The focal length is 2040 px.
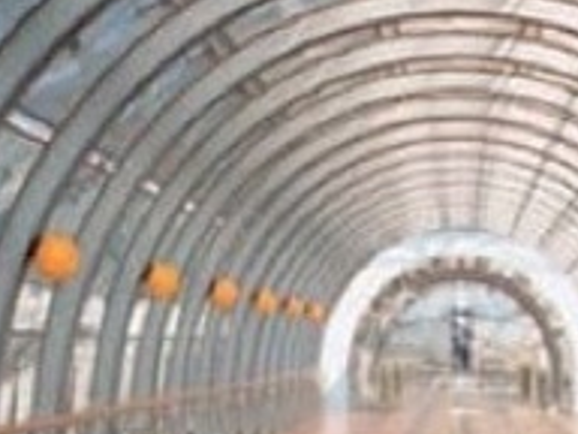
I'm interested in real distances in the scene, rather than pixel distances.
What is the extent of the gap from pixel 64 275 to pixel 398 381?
40.2 meters

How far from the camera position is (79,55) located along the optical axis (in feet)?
53.2

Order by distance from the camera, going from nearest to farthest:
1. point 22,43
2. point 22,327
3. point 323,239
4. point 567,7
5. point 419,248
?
1. point 22,43
2. point 567,7
3. point 22,327
4. point 323,239
5. point 419,248

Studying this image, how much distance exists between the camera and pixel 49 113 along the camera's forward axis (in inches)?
680

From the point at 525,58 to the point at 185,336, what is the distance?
5832mm

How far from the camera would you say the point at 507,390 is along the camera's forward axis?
2474 inches

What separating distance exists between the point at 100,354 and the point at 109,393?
37 centimetres

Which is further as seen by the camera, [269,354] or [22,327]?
[269,354]

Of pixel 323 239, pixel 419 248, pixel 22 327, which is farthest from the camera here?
pixel 419 248

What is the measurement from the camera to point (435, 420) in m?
36.8

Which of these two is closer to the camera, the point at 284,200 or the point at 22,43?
the point at 22,43

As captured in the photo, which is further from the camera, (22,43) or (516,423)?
(516,423)

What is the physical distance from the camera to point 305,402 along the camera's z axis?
3689 cm

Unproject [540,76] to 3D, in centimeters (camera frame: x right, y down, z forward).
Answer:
(270, -151, 2185)

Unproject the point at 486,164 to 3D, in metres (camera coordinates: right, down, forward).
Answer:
(3.13, -0.84, 32.42)

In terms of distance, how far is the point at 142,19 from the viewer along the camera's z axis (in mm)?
15928

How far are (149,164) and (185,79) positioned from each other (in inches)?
39.3

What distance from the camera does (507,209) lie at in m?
40.3

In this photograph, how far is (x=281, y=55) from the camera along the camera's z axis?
674 inches

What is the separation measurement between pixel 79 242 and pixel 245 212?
24.2 ft

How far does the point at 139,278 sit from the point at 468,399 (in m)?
35.3

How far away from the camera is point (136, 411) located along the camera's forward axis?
17.0 meters

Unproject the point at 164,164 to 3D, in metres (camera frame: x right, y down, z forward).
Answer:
(-1.14, -0.49, 19.16)
